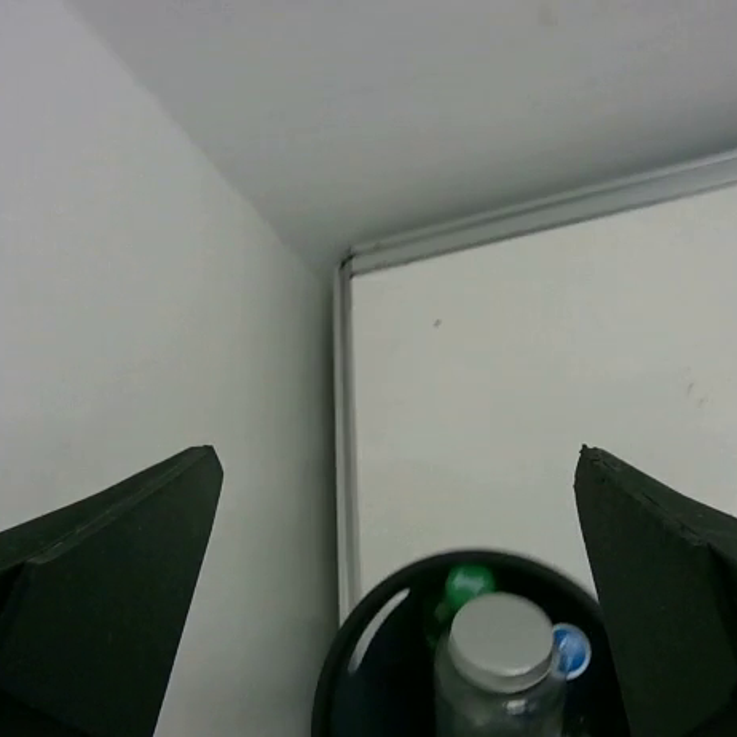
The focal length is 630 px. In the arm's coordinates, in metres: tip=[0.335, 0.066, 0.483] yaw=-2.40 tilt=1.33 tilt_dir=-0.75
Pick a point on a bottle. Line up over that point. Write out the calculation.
Bottle: pixel (500, 685)
Spot straight below the gripper: (545, 591)
Offset right in the image ≈ -0.022 m
Offset up in the image ≈ -0.049 m
Image right, in the arm's axes = (cos(yaw), sin(yaw)) = (cos(-2.40), sin(-2.40)) = (-0.737, -0.675)
Image up, in the arm's axes = (-sin(yaw), cos(yaw)) = (0.675, -0.737)
Move = offset right × image right + offset up × image up = -0.022 × (-0.737, -0.675) + (-0.049) × (0.675, -0.737) = (-0.017, 0.051) m
Target = tip + move = (0.335, 0.066) + (-0.017, 0.051) = (0.318, 0.117) m
Length of the move = √((-0.017)² + 0.051²) = 0.054 m
Already lined up (within 0.02 m)? 0.054 ≥ 0.02, so no
